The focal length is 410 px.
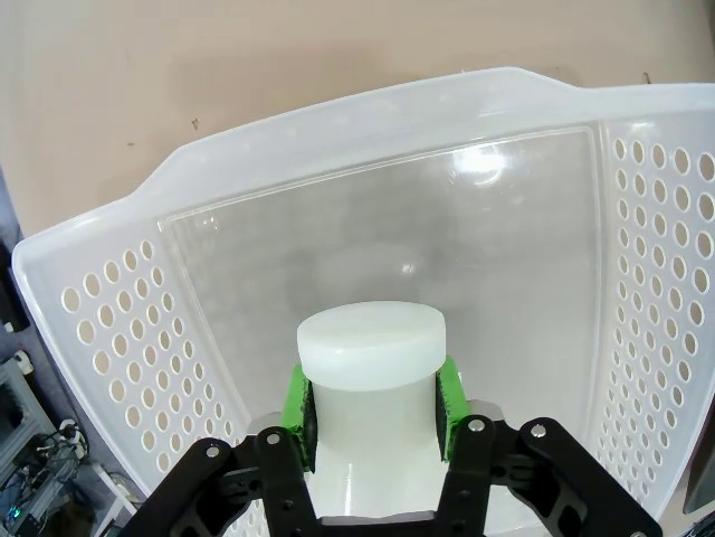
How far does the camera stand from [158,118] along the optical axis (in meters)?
0.14

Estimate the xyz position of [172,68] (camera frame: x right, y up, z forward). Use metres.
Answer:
(-0.074, 0.082, 0.136)

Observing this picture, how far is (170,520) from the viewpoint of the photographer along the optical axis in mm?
73

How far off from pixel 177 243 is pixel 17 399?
1875 mm

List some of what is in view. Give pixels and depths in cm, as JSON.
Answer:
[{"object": "flask", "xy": [371, 352], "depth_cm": 12.2}]

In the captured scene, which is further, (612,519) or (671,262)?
(671,262)

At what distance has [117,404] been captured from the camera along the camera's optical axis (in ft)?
0.39

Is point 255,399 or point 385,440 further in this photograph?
point 255,399

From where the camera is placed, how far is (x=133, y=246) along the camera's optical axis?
14.2cm

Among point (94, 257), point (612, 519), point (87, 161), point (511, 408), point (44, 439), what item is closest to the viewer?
point (612, 519)

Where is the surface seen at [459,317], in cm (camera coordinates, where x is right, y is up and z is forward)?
(4.4, -1.9, 16.9)

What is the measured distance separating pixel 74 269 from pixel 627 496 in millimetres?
169

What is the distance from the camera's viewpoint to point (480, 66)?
0.13 meters

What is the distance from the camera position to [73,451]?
144.1 cm

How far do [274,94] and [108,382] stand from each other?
0.12 meters

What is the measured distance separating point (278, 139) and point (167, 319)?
115 millimetres

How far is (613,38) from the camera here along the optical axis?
4.70 inches

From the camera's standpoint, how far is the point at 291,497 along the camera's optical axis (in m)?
0.08
